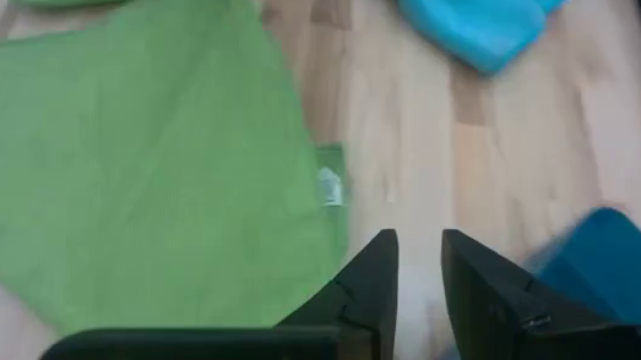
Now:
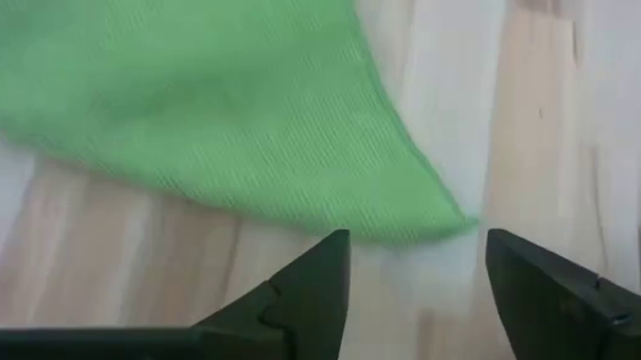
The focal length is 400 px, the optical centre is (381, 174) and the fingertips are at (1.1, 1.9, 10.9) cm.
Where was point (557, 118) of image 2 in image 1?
[491, 185]
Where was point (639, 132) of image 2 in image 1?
[540, 186]
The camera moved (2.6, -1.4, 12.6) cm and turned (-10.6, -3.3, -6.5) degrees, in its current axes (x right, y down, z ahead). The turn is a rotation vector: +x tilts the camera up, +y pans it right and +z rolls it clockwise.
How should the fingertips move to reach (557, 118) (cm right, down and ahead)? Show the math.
In image 1: (491, 185)
Lens distortion: small
Without the rotation = (491, 185) rotated by (10.6, 3.3, 6.5) degrees = (520, 124)
Parallax in x = 520 - 557 = -37 px
Pixels from centre = 520 - 381 = 139 px
Depth = (focal length * move right - pixels from centre * move ahead) / parallax = (400 * 2.6 - 139 * 12.6) / (-37) = (1040 - 1751.4) / (-37) = -711.4 / (-37) = 19.2 cm
Right of the camera = (x - centre x) * depth / focal length = (557 - 381) * 19.2 / 400 = 8.4 cm
Down from the camera = (y - centre y) * depth / focal length = (118 - 174) * 19.2 / 400 = -2.7 cm
Offset = (right, down, depth) - fingertips = (8.4, -2.7, 19.2) - (1.1, 1.9, 10.9) = (7.3, -4.6, 8.3) cm
Would the fingertips close on that exact spot? no
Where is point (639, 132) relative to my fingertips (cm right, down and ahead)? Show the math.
In image 1: (540, 186)
Lens distortion: small
Without the rotation = (540, 186) rotated by (10.6, 3.3, 6.5) degrees = (570, 131)
Parallax in x = 570 - 639 = -69 px
Pixels from centre = 570 - 381 = 189 px
Depth = (focal length * move right - pixels from centre * move ahead) / parallax = (400 * 2.6 - 189 * 12.6) / (-69) = (1040 - 2381.4) / (-69) = -1341.4 / (-69) = 19.4 cm
Right of the camera ~ 12.7 cm
Down from the camera ~ -2.0 cm
Offset = (right, down, depth) - fingertips = (12.7, -2.0, 19.4) - (1.1, 1.9, 10.9) = (11.6, -3.9, 8.5) cm
Would the fingertips close on that exact spot? no
